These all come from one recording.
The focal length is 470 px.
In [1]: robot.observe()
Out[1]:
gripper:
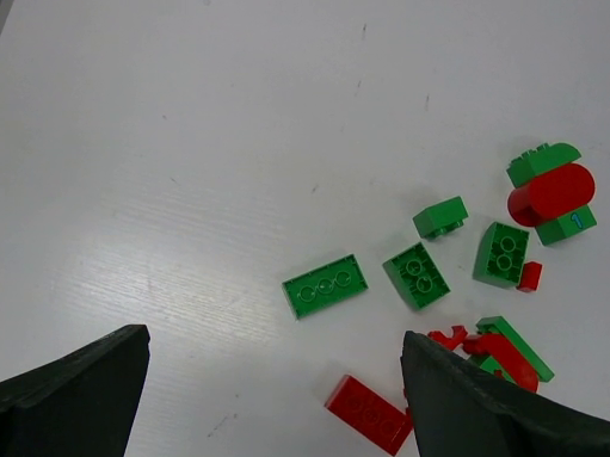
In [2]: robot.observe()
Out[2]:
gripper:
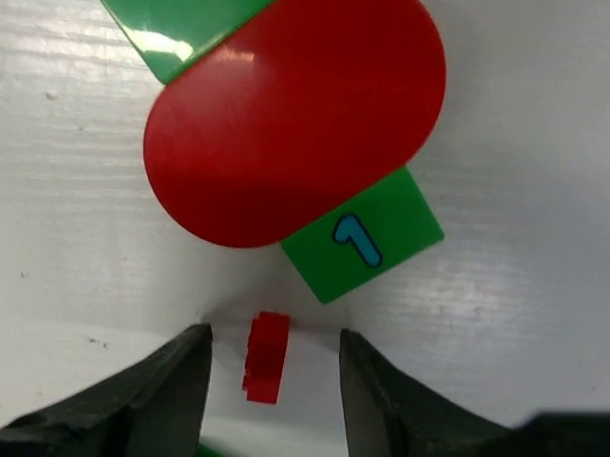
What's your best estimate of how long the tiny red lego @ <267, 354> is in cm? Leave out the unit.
2.8
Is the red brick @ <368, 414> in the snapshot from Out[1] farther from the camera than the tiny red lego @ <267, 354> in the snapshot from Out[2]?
Yes.
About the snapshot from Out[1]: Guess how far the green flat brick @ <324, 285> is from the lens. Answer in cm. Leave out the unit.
38.2
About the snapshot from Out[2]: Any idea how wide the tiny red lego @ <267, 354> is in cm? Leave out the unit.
1.2
